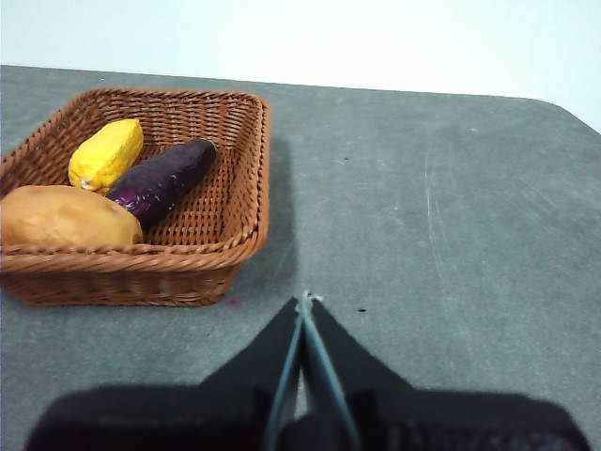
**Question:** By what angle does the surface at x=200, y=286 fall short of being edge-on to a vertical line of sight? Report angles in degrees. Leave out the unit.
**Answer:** 20

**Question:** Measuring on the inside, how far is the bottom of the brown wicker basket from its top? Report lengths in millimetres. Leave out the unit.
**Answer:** 61

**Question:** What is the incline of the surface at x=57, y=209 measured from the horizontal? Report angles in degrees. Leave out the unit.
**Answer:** 15

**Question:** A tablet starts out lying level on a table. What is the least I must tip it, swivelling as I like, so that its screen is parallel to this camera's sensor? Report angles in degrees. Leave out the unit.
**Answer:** 55

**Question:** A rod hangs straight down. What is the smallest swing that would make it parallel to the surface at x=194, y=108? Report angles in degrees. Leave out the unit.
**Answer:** 14

